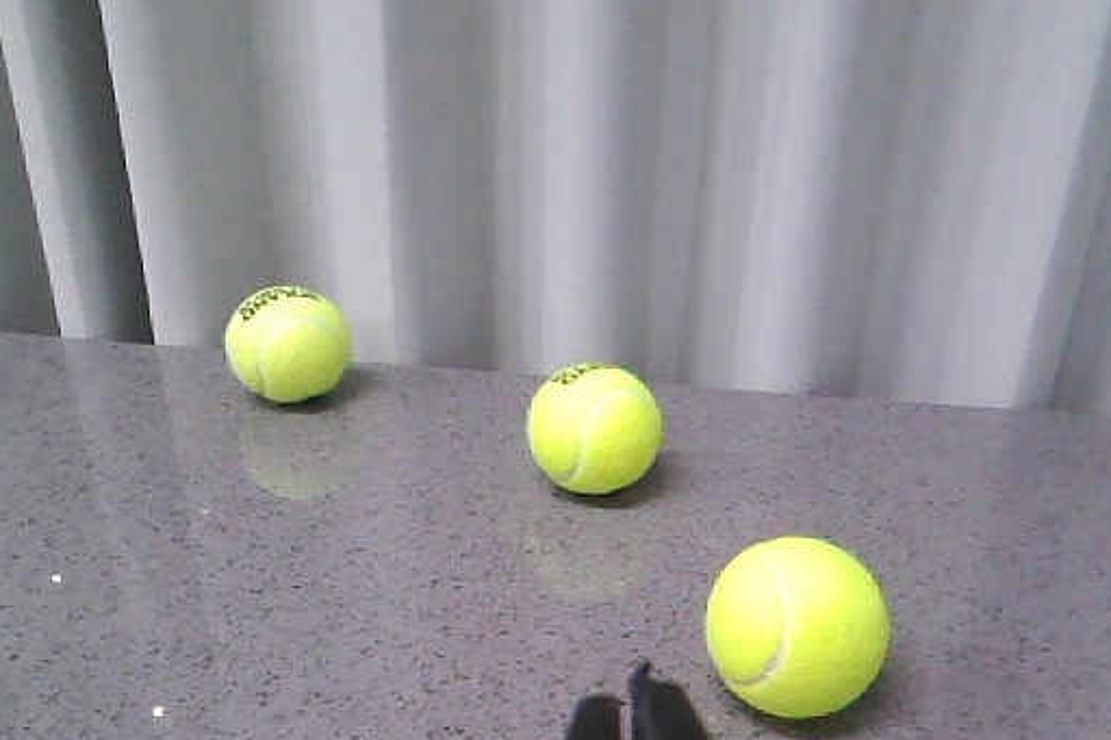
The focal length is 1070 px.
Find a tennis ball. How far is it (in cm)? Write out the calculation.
Position in the image: (797, 608)
Opposite edges: (706, 627), (890, 627)
Span in pixels = 890 - 706 = 184 px
Physical span ≈ 6.6 cm
Depth = focal length × physical span / span in pixels = 1070 × 6.6 / 184 = 38.4 cm
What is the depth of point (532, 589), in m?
0.469
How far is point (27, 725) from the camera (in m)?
0.380
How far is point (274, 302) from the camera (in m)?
0.598
